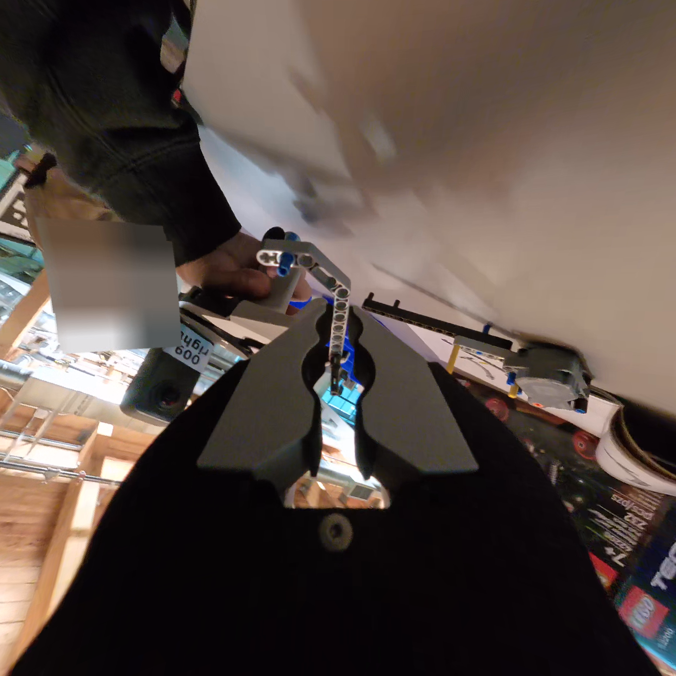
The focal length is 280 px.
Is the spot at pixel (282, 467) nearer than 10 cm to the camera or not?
yep
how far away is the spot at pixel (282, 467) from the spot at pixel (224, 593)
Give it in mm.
I'd say 26 mm.
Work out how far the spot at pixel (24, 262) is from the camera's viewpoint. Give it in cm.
It's 401.7 cm away.
